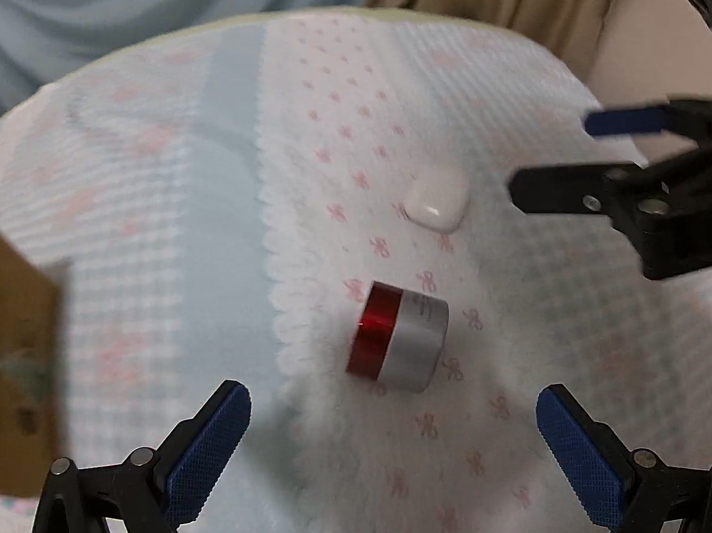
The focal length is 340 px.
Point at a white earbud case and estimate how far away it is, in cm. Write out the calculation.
Position in the image: (436, 201)
Endpoints: (411, 186), (467, 206)
Size in the image = √((467 − 411)² + (206 − 186)²) = 59 px
Actual size ≈ 4.5 cm
Distance from the camera = focal length × actual size / size in the image = 340 × 4.5 / 59 = 25.9 cm
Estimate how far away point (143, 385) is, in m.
0.15
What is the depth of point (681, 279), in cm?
28.1
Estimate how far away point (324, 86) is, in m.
0.31
